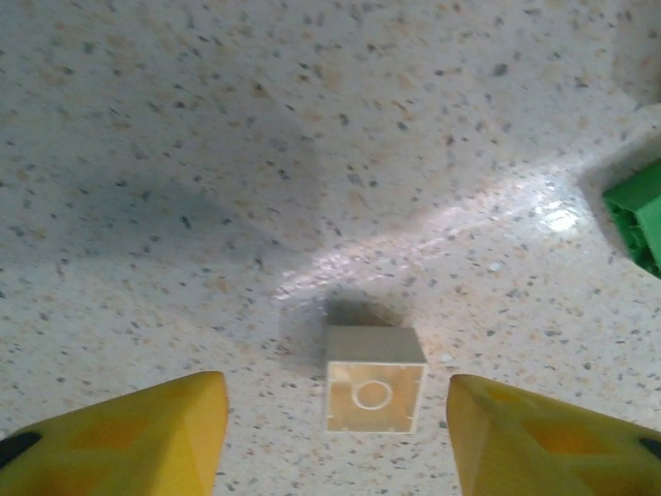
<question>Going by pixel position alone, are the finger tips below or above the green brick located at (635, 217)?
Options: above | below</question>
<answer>below</answer>
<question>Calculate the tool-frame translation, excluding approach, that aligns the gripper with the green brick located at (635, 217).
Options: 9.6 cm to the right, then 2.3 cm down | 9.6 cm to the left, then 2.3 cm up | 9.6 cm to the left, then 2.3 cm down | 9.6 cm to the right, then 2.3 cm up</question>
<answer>9.6 cm to the right, then 2.3 cm up</answer>
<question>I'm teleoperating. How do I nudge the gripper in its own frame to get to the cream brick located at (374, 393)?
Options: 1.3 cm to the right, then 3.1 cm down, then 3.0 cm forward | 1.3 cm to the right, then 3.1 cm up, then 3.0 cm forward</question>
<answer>1.3 cm to the right, then 3.1 cm down, then 3.0 cm forward</answer>
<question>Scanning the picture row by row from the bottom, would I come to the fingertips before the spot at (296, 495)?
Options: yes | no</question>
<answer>no</answer>
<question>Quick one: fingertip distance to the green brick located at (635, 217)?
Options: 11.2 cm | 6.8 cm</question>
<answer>11.2 cm</answer>
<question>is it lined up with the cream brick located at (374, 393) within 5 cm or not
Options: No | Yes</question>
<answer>Yes</answer>
